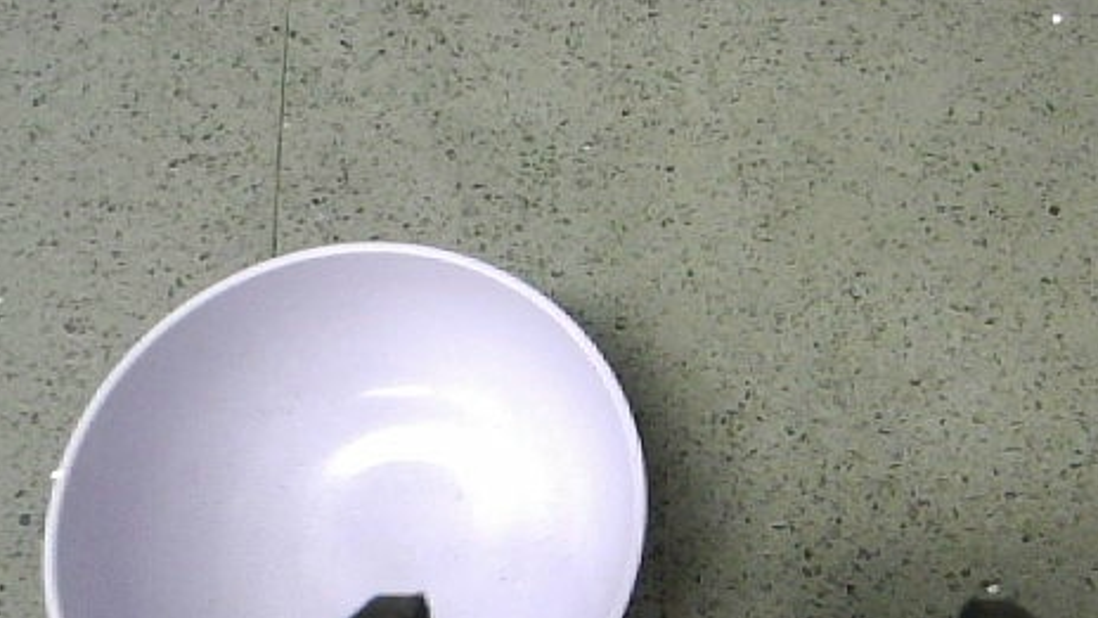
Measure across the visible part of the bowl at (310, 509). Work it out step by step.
Real size ≈ 13.6 cm
Endpoints: (52, 482), (642, 545)
Apparent size = √((642 - 52)² + (545 - 482)²) = 593 px
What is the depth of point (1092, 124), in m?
0.372
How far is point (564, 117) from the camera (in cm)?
37.1
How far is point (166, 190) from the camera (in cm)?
36.1
